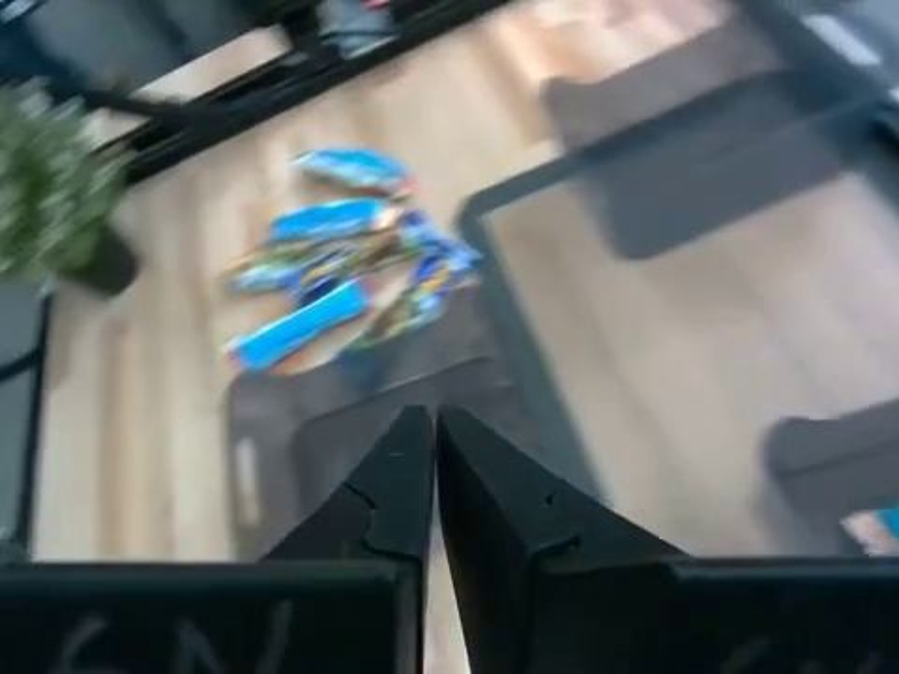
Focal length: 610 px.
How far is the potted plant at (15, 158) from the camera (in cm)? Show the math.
Real span: about 15.7 cm
Opposite edges: (15, 87), (15, 278)
Span in pixels = 278 - 87 = 191 px
Depth = focal length * real span / span in pixels = 610 * 15.7 / 191 = 50.1 cm
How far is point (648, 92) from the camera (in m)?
0.474
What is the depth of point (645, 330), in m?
0.419
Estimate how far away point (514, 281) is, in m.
0.472
